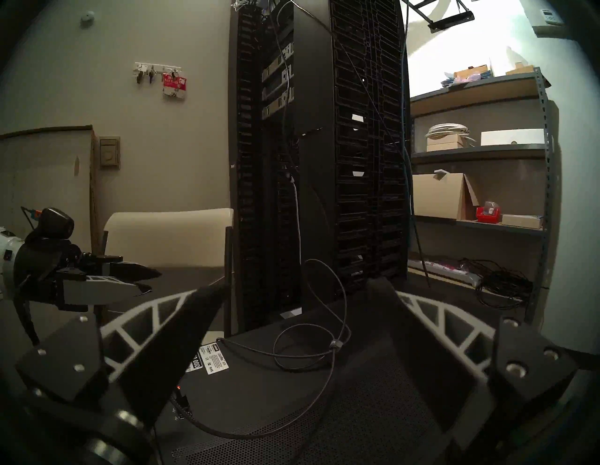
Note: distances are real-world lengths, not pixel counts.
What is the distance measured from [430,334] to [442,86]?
1646mm

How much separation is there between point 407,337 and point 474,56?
186.5cm

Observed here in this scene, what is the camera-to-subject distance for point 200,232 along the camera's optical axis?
2.592ft

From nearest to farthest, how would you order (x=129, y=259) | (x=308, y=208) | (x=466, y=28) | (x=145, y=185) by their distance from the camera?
(x=308, y=208), (x=129, y=259), (x=145, y=185), (x=466, y=28)

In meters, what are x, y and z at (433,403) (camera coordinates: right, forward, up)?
(0.044, 0.062, -0.057)

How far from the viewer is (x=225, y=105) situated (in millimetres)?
1100

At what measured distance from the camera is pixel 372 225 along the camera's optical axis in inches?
23.26

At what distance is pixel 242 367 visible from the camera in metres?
0.306

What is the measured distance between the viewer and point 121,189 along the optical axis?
2.925ft

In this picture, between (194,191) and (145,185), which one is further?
(194,191)

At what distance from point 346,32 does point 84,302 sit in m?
0.691

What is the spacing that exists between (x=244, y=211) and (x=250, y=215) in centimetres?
3.6

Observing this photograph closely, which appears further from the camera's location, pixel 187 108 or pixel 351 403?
pixel 187 108

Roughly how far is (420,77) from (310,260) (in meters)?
1.622

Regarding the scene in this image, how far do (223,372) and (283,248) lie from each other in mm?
912

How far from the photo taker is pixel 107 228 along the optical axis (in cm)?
73.8

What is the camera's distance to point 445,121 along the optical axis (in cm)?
136.5

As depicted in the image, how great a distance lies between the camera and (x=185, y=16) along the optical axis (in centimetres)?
92.7

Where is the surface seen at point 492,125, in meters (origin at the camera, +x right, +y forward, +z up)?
(1.161, 1.141, 0.606)

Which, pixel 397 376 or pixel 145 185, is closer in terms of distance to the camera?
pixel 397 376

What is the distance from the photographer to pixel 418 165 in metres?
1.444

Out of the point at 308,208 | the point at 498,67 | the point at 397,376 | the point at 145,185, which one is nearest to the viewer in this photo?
the point at 397,376

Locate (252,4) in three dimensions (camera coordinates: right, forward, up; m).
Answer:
(-0.228, 0.980, 1.153)
